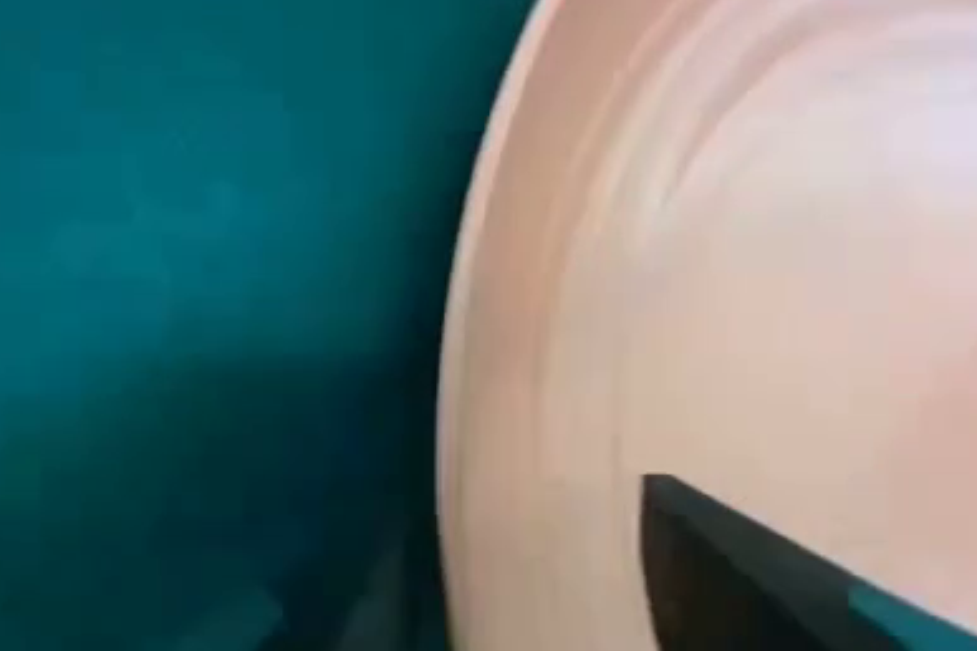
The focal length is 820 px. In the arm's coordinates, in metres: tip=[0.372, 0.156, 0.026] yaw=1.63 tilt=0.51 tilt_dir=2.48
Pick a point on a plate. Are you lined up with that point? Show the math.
Plate: pixel (849, 288)
Going straight down, the gripper lands at: (523, 512)
Offset right in the picture ≈ 0.064 m
Offset up in the picture ≈ 0.033 m
Picture right, in the arm's axes = (cos(yaw), sin(yaw)) = (cos(1.63), sin(1.63)) = (-0.059, 0.998)
Picture up, in the arm's axes = (-sin(yaw), cos(yaw)) = (-0.998, -0.059)
Move = offset right · picture right + offset up · picture up = 0.064 · (-0.059, 0.998) + 0.033 · (-0.998, -0.059) = (-0.037, 0.062) m
Target = tip + move = (0.372, 0.156) + (-0.037, 0.062) = (0.335, 0.218) m
Length of the move = √((-0.037)² + 0.062²) = 0.072 m
Lined up (within 0.02 m)? 0.072 ≥ 0.02, so no
